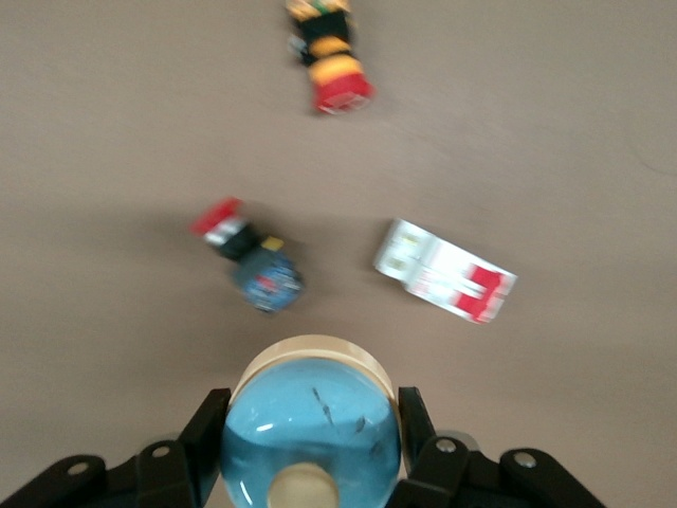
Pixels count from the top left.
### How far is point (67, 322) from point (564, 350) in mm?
~375 millimetres

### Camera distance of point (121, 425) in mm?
~318 millimetres

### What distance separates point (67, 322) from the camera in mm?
~302 millimetres

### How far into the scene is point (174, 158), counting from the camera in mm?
~282 millimetres

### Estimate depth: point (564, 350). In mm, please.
~310 millimetres

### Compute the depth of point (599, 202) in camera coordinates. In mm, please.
~290 millimetres

